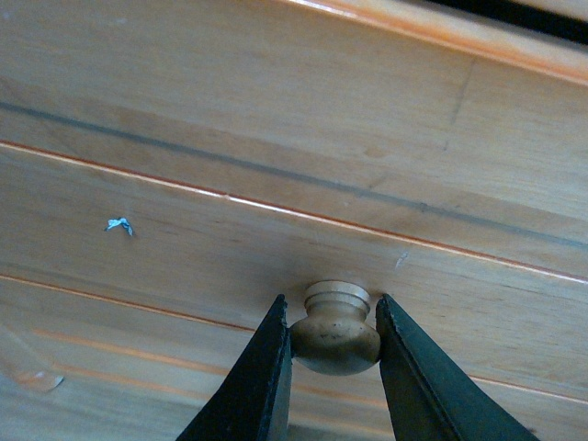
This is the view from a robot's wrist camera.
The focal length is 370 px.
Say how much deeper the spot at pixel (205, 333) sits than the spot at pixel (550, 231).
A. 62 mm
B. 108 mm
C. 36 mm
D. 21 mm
A
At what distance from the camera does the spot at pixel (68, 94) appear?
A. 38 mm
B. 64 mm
B
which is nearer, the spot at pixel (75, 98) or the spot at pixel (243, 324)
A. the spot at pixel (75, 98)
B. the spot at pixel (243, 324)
A
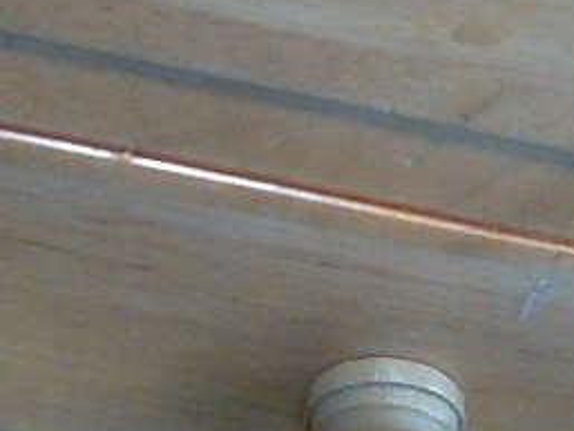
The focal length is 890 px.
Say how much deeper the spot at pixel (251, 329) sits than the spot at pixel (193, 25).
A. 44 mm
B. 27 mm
B
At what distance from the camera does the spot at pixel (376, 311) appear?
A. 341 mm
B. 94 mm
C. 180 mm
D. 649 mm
B
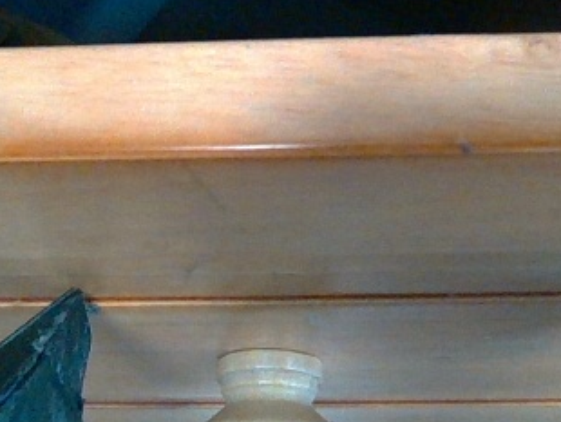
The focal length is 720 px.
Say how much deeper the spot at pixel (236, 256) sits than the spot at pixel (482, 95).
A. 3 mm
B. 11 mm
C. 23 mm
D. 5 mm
C
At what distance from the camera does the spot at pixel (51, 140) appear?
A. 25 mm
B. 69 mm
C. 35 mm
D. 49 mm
B
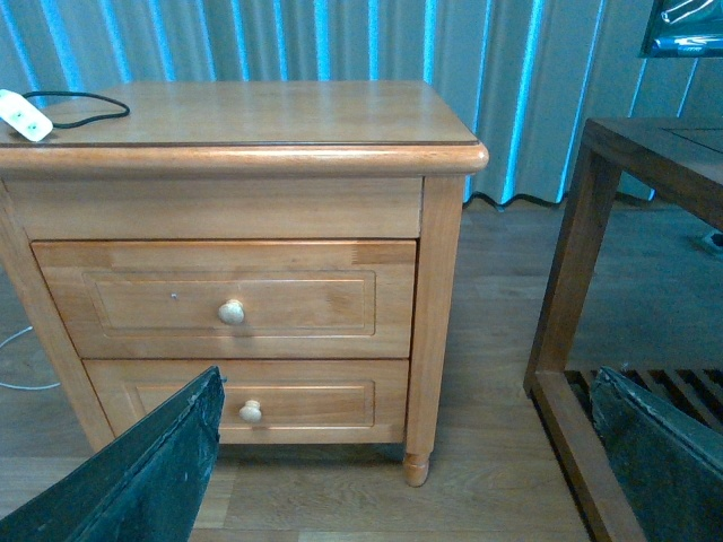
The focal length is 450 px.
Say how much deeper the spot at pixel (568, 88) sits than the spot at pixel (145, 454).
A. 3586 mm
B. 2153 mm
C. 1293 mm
C
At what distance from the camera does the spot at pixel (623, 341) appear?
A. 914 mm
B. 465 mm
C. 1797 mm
A
